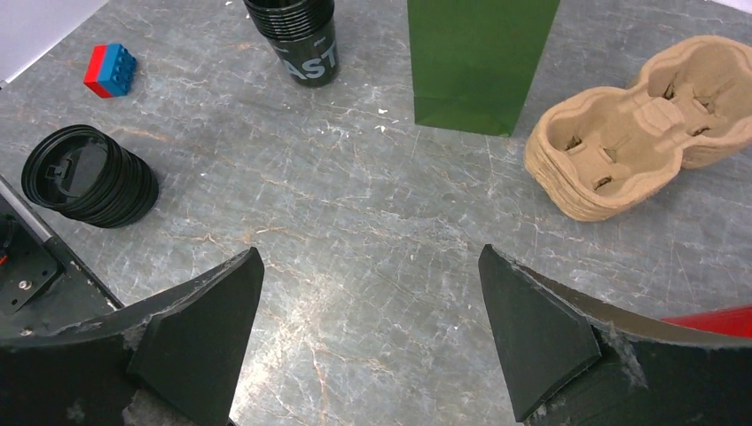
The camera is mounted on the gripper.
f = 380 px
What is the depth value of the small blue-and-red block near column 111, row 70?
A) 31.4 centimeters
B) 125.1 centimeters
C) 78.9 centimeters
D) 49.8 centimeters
D
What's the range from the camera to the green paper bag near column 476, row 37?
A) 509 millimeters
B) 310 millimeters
B
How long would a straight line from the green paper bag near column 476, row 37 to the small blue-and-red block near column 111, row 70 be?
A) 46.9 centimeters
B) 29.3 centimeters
A
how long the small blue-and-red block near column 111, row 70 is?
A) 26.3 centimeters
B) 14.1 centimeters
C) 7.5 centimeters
C
